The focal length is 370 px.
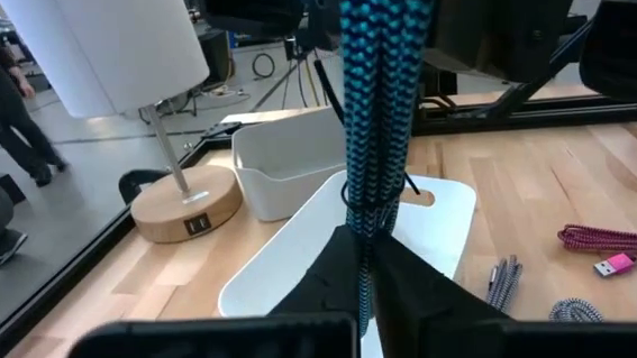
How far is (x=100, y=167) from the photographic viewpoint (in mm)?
2981

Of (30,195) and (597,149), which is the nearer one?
(597,149)

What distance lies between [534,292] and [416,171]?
0.764 feet

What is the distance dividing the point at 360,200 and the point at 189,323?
2.38 inches

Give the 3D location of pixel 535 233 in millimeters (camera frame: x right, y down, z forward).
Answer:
(218, 55, 352)

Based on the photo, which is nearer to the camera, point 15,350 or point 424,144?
point 15,350

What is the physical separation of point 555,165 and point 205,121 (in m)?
3.406

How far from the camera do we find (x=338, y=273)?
7.6 centimetres

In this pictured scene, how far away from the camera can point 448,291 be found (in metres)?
0.066

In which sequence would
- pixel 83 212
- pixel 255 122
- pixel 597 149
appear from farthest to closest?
pixel 83 212 → pixel 255 122 → pixel 597 149

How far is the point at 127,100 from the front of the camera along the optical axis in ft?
1.180

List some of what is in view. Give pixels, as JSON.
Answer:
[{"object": "white rectangular tray", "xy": [309, 246]}]

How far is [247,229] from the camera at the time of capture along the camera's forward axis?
448 millimetres

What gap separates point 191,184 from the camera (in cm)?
50.4

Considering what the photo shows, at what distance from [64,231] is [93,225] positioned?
0.571ft

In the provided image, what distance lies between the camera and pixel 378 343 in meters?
0.277

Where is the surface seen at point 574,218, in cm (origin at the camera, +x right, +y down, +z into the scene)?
(26.5, 4.1, 36.1)

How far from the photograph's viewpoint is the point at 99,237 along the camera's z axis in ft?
1.509
